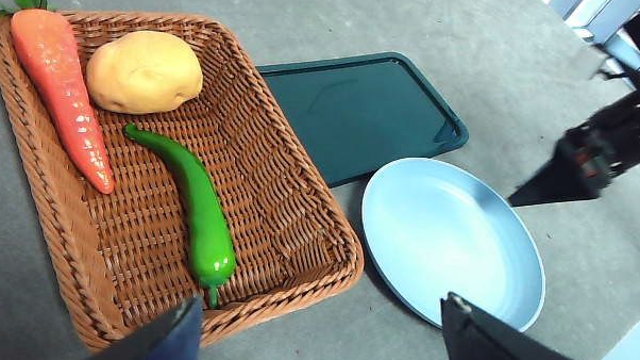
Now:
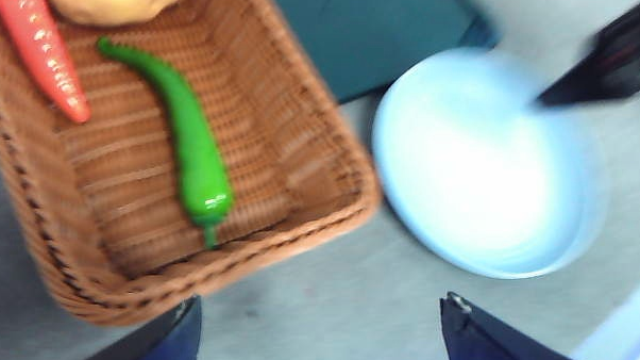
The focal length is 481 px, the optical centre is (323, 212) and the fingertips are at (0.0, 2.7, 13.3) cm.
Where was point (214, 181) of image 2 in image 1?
[221, 246]
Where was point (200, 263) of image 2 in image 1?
[206, 317]
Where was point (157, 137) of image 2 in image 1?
[171, 209]
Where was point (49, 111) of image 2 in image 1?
[80, 183]
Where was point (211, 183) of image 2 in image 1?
[219, 248]
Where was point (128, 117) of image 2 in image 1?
[147, 191]
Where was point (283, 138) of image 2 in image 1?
[281, 213]
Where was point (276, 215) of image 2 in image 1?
[273, 281]
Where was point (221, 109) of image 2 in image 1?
[228, 186]
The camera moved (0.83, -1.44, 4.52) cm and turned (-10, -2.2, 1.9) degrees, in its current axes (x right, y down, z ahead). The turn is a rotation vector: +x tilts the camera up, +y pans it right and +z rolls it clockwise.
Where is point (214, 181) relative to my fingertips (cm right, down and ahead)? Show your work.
Match in image 1: (221, 246)
Lens distortion: small
With the camera's turn undone = (221, 246) rotated by (10, 2.2, -1.9) degrees = (240, 165)
Parallax in x = 240 - 214 = 26 px
Pixels from centre = 240 - 323 = -83 px
Depth = (focal length * move right - pixels from centre * move ahead) / parallax = (481 * 0.83 - (-83) * 4.52) / 26 = (399.23 - (-375.16)) / 26 = 774.39 / 26 = 29.8 cm
Right of the camera = (x - centre x) * depth / focal length = (214 - 323) * 29.8 / 481 = -6.8 cm
Down from the camera = (y - centre y) * depth / focal length = (181 - 212) * 29.8 / 481 = -1.9 cm
From the fingertips = (right, down, depth) - fingertips = (-6.8, -1.9, 29.8) - (0.0, 2.7, 13.3) = (-6.8, -4.6, 16.5) cm
Between the fingers? no
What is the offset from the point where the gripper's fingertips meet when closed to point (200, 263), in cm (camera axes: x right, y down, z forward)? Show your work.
Match in image 1: (206, 317)
Lens distortion: small
With the camera's turn undone = (206, 317) rotated by (10, 2.2, -1.9) degrees = (230, 234)
Parallax in x = 230 - 200 = 30 px
Pixels from centre = 230 - 323 = -93 px
Depth = (focal length * move right - pixels from centre * move ahead) / parallax = (481 * 0.83 - (-93) * 4.52) / 30 = (399.23 - (-420.36)) / 30 = 819.59 / 30 = 27.3 cm
Right of the camera = (x - centre x) * depth / focal length = (200 - 323) * 27.3 / 481 = -7.0 cm
Down from the camera = (y - centre y) * depth / focal length = (263 - 212) * 27.3 / 481 = 2.9 cm
From the fingertips = (right, down, depth) - fingertips = (-7.0, 2.9, 27.3) - (0.0, 2.7, 13.3) = (-7.0, 0.2, 14.0) cm
Between the fingers? no
